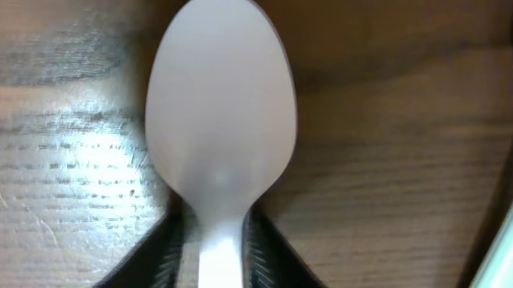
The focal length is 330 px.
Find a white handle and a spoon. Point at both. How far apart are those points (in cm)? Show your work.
White handle: at (221, 240), depth: about 9.3 cm
Spoon: at (221, 94), depth: about 7.3 cm
Gap across the image: about 4.0 cm
Depth gap = 9.3 - 7.3 = 2.0 cm
Distance = sqrt(gap across the image^2 + depth gap^2) = sqrt(4.0^2 + 2.0^2) = 4.5 cm
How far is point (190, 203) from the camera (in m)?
0.087
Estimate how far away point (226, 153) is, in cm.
8.0
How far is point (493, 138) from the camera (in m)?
0.082
